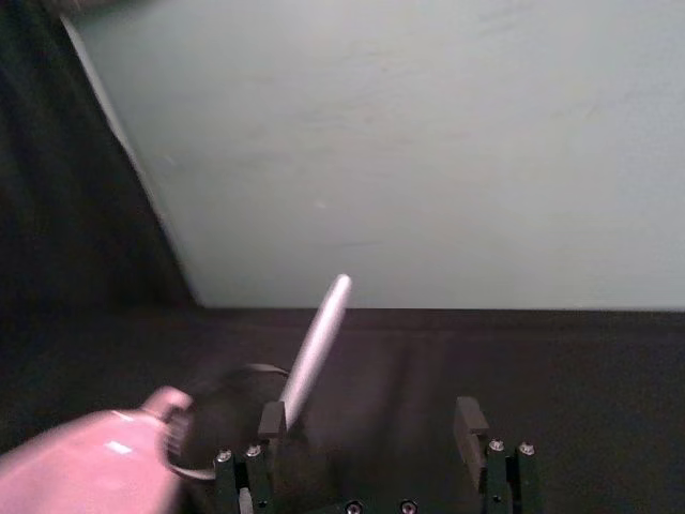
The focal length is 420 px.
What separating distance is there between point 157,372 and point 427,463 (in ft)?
1.12

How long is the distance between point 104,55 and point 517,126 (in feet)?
2.65

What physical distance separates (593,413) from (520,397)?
5.2cm

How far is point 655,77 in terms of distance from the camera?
22.08 inches

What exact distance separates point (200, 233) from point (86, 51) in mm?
436

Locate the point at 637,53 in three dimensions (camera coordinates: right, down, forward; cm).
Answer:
(39.3, -27.3, 55.5)

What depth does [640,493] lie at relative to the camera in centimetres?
26.7

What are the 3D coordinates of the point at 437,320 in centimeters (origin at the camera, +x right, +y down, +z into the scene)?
(10.4, 6.8, 45.9)

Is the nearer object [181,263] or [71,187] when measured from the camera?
[71,187]

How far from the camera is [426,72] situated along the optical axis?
2.147 feet

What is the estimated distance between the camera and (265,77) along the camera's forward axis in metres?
0.75

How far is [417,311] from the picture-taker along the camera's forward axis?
19.03 inches

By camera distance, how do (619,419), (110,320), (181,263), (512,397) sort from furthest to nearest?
(181,263)
(110,320)
(512,397)
(619,419)

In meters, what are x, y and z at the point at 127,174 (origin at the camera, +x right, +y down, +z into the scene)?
(-0.469, -0.184, 0.919)

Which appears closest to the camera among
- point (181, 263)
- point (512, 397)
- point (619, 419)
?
point (619, 419)

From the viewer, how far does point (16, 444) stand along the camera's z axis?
44.3cm

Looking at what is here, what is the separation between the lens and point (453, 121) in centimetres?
67.4

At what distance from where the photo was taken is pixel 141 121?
35.32 inches

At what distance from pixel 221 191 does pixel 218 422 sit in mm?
696

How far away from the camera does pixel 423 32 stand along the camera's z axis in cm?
63.0

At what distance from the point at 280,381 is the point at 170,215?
82.0 cm

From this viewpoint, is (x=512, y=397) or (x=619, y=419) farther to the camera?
(x=512, y=397)

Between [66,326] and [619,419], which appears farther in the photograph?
[66,326]
